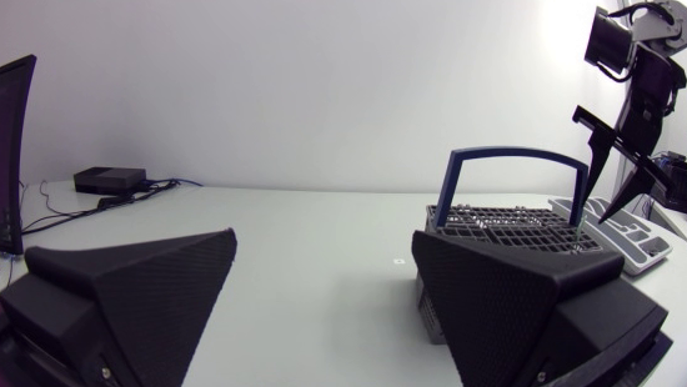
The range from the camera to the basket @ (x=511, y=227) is 29.9 cm.
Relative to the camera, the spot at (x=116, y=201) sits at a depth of 55.9 cm.
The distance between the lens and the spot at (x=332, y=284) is 39.5 cm.
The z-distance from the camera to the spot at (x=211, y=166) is 77.0 cm.
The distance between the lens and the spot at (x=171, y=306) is 6.2 cm.
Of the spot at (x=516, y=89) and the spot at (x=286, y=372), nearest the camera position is the spot at (x=286, y=372).
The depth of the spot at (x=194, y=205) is 62.9 cm.
